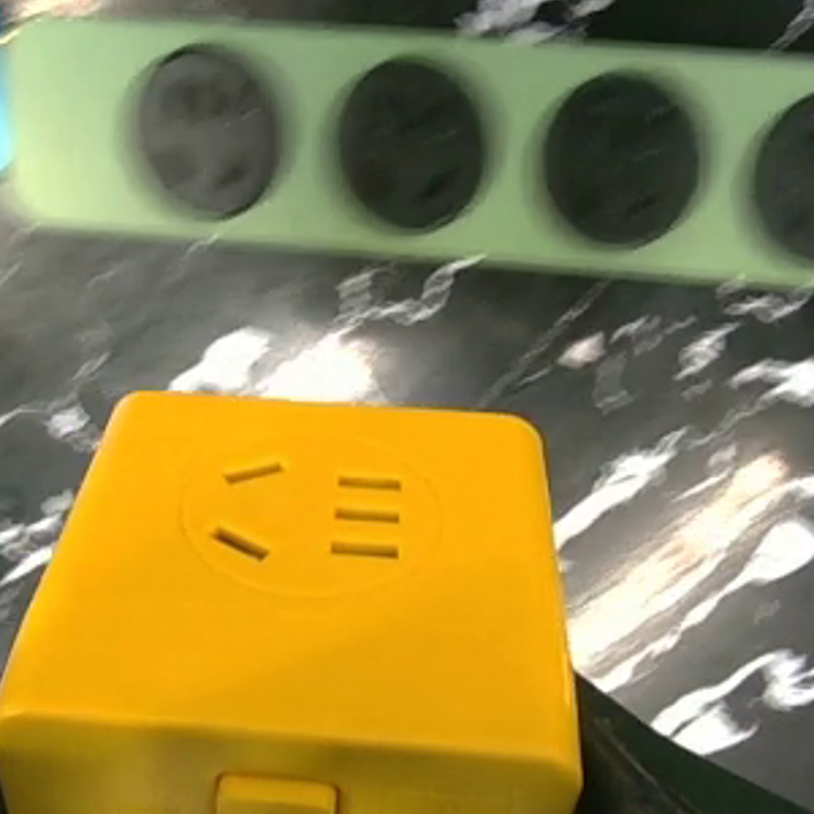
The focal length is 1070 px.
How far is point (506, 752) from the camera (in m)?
0.099
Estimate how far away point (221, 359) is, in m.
0.285
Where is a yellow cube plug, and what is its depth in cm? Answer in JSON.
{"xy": [291, 712], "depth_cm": 10.2}
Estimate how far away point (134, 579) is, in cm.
11.5
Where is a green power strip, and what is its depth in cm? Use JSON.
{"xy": [563, 156], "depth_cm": 22.6}
